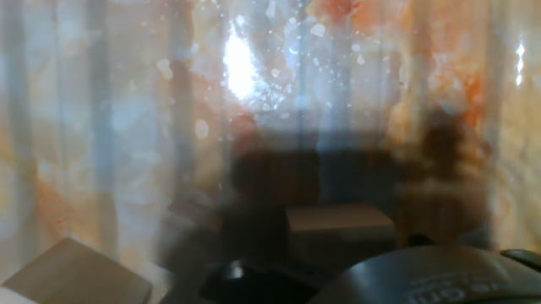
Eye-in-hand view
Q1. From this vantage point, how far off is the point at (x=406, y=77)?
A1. 22.4 centimeters

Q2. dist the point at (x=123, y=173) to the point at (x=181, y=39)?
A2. 8.4 centimeters

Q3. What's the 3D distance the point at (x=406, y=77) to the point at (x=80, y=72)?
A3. 18.5 centimeters

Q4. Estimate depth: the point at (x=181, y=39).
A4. 21.5 centimeters

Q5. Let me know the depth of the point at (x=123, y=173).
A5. 22.2 centimeters

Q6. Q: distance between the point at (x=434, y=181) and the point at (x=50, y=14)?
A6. 24.0 centimeters

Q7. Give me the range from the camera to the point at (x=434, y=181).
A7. 23.3 centimeters

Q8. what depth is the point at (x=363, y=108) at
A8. 22.5 centimeters

